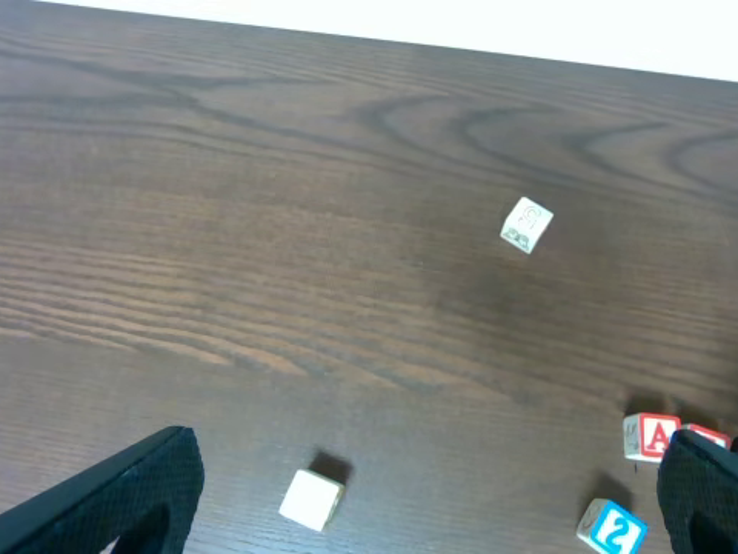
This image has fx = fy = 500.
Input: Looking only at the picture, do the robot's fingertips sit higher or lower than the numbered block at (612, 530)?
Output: higher
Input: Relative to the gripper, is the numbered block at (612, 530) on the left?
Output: nope
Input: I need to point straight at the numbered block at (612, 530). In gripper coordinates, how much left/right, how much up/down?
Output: 0.123m right, then 0.221m down
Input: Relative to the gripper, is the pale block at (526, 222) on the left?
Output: nope
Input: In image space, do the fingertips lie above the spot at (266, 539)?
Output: yep
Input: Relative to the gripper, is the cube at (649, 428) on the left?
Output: nope
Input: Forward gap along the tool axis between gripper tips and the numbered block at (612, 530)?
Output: about 0.150m
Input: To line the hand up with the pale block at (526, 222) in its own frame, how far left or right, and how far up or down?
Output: 0.081m right, then 0.068m down
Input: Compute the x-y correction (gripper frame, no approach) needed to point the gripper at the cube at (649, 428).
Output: 0.157m right, then 0.177m down
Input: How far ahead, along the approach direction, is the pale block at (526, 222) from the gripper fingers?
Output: about 0.318m
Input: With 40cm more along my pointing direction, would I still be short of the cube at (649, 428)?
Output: nope
